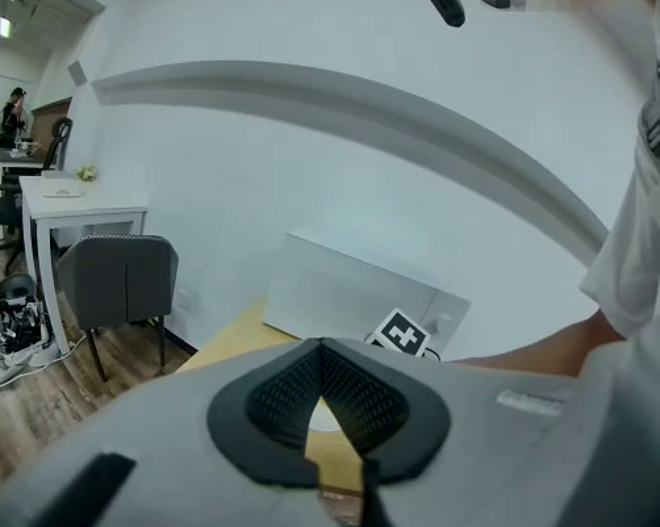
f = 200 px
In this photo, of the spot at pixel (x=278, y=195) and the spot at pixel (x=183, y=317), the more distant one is the spot at pixel (x=183, y=317).
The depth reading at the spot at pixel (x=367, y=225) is 0.709 metres.
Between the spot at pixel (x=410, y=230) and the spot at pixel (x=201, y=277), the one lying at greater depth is the spot at pixel (x=201, y=277).
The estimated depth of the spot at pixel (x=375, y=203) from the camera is 0.688 metres.
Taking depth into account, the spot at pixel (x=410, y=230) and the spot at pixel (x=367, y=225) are 0.160 metres apart.
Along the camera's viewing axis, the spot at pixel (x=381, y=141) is 0.630 metres out.
